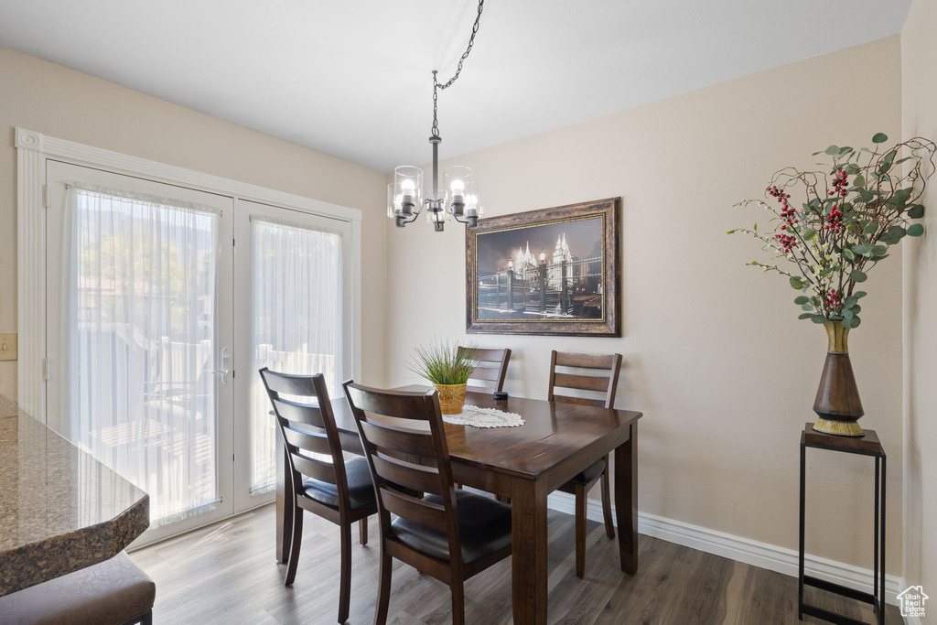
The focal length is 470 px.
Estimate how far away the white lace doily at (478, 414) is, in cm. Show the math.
Edges: (444, 414), (522, 425)
Physical span ~ 37.1 cm
Apparent span = sqrt((522 - 444)**2 + (425 - 414)**2) = 79 px
Distance from the camera = focal length * physical span / apparent span = 470 * 37.1 / 79 = 220.7 cm
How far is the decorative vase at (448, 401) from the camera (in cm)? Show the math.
Edges: (434, 386), (466, 386)
Physical span ~ 15.8 cm
Apparent span = 466 - 434 = 32 px
Distance from the camera = focal length * physical span / apparent span = 470 * 15.8 / 32 = 232.1 cm
